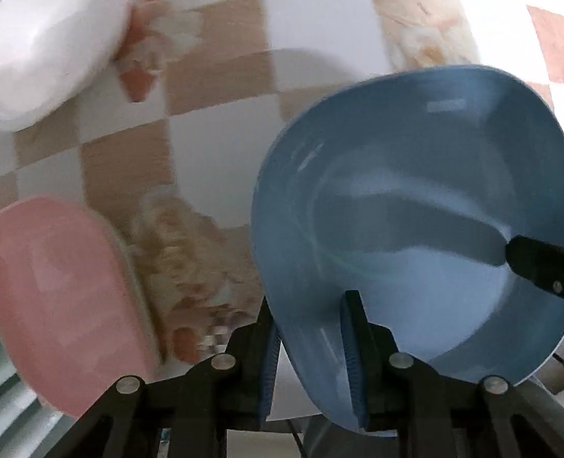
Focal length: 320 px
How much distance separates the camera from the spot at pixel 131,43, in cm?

It's roughly 15.3 cm from the lens.

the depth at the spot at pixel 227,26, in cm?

Depth: 15.0 cm.

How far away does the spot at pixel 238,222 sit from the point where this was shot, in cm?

16.7 cm, roughly.

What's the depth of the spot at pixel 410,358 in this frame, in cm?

It's about 7.5 cm away.

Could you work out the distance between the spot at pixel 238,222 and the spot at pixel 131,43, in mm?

Close to 129 mm.

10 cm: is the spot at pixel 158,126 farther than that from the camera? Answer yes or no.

yes

